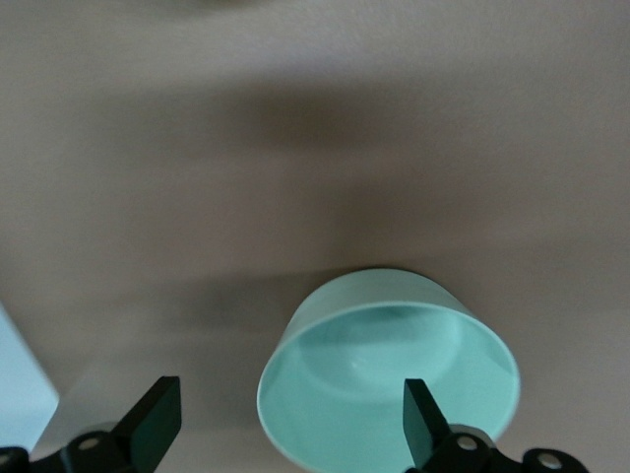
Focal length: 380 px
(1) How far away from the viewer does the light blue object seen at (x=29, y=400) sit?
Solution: 0.238m
